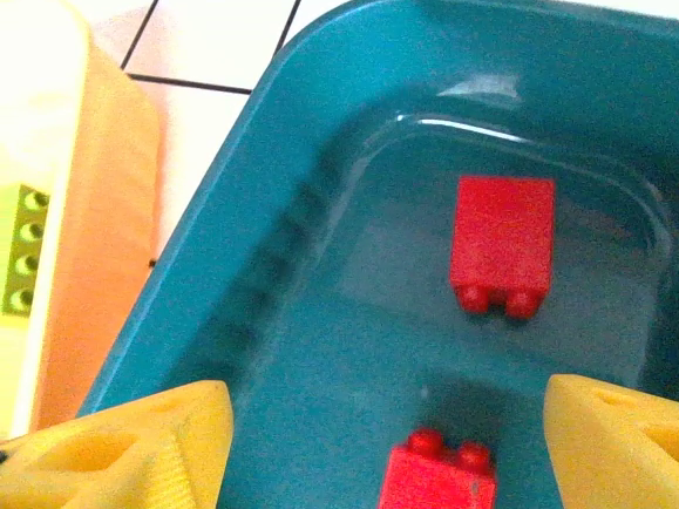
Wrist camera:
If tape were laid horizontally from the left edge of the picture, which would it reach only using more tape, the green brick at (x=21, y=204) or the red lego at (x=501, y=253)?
the red lego
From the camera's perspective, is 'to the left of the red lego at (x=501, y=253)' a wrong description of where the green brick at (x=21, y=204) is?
no
